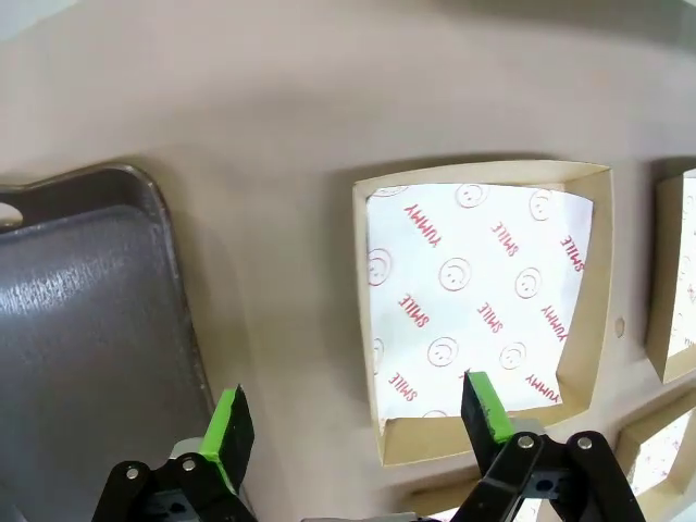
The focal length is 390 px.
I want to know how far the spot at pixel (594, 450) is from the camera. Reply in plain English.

Seen from the camera, the spot at pixel (594, 450) lies at a depth of 84 mm.

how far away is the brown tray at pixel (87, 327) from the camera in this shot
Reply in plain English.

The range from the camera to the brown tray at pixel (87, 327) is 185 mm.

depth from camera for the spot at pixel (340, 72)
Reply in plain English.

The spot at pixel (340, 72) has a depth from the camera of 170 mm.

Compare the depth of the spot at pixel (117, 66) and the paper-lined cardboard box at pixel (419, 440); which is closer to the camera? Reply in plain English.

In the depth comparison of the spot at pixel (117, 66) and the paper-lined cardboard box at pixel (419, 440), the closer one is the spot at pixel (117, 66).

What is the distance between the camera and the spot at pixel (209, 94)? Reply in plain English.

The depth of the spot at pixel (209, 94) is 167 mm.

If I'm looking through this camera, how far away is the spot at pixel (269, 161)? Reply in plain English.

The distance from the camera to the spot at pixel (269, 161) is 177 mm.

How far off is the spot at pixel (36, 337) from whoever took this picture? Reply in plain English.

The z-distance from the camera to the spot at pixel (36, 337) is 184 mm.

